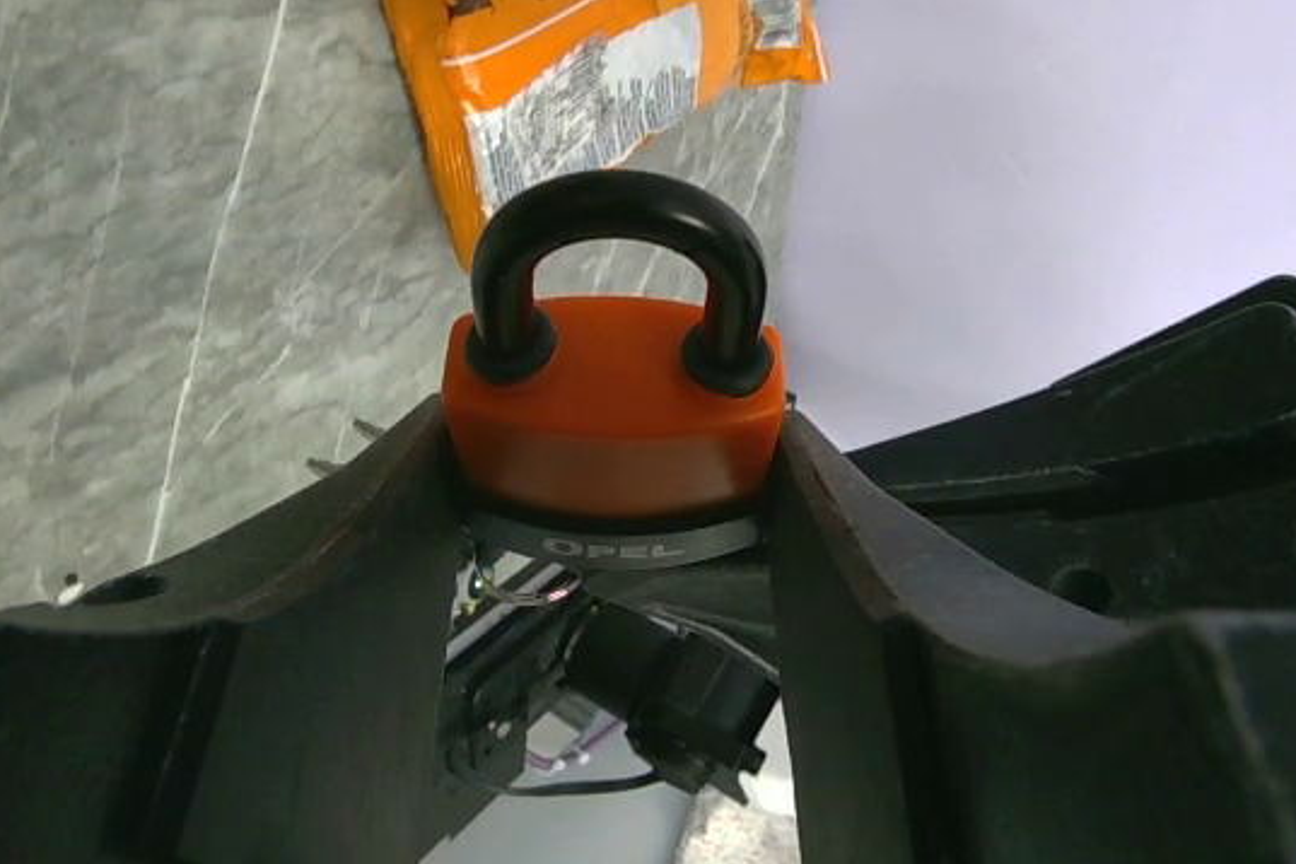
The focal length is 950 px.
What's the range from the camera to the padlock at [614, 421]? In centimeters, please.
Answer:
Close to 12 centimeters.
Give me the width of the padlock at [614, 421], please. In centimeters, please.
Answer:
Approximately 4 centimeters.
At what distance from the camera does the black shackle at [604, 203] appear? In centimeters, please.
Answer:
Roughly 10 centimeters from the viewpoint.
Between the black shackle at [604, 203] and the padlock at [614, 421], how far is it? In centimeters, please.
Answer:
Around 3 centimeters.
